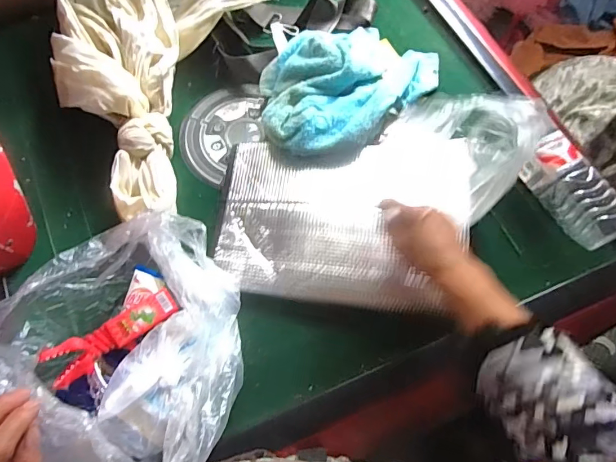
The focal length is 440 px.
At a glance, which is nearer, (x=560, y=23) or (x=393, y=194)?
(x=393, y=194)

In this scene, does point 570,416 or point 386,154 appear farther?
point 386,154

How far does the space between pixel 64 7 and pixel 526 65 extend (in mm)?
1040

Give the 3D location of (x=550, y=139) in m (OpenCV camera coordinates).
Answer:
(0.316, -0.120, 0.637)

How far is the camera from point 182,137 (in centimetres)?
67.3

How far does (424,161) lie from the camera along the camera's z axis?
0.640 meters

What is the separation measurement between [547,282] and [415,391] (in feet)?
0.755

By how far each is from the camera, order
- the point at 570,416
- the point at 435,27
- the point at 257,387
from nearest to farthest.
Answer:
1. the point at 570,416
2. the point at 257,387
3. the point at 435,27

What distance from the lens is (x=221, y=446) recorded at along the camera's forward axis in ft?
1.604

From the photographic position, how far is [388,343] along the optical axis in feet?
1.833

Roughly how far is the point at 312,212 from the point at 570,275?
13.32 inches

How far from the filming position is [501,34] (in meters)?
1.233

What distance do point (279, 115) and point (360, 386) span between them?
1.222ft

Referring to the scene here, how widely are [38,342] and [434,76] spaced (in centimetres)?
67.6

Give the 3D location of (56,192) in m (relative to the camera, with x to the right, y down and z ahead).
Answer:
(-0.381, -0.057, 0.622)

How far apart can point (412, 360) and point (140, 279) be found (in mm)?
360

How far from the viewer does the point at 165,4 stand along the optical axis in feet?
2.237

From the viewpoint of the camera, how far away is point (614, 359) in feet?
3.048

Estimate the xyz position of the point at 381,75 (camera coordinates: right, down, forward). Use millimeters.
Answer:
(106, -234, 698)

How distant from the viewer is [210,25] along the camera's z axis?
69.8 centimetres

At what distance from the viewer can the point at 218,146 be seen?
2.207ft

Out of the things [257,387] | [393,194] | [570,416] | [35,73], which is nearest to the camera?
[570,416]

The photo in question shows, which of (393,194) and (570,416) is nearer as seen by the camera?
(570,416)
